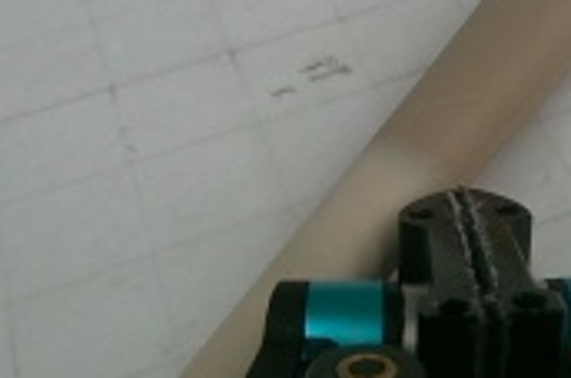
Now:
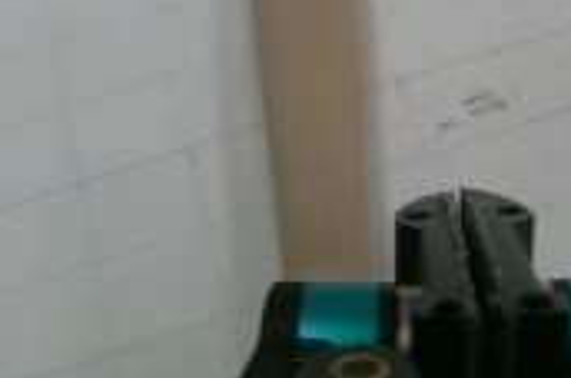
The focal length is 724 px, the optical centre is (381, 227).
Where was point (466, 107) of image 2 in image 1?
[306, 74]
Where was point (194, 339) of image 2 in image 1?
out of view
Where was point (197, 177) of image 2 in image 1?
out of view
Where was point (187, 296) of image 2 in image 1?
out of view
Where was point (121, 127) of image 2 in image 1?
out of view
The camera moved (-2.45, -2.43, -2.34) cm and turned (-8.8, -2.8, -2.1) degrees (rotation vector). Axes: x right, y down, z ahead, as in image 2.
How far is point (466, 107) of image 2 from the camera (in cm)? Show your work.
In image 1: (306, 74)
Lens distortion: small
Without the rotation = (306, 74) rotated by (8.8, 2.8, 2.1) degrees = (347, -48)
Disparity in y = -48 − 107 = -155 px
Pixels from centre = -48 − 227 = -275 px
Depth = (focal length × move down − pixels from centre × move ahead) / disparity = (724 × (-2.43) − (-275) × (-2.34)) / (-155) = (-1759.32 − 643.5) / (-155) = -2402.82 / (-155) = 15.5 cm
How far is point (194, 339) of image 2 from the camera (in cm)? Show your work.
In image 1: out of view, so can't triangulate
Depth by eye ≈ 14.0 cm
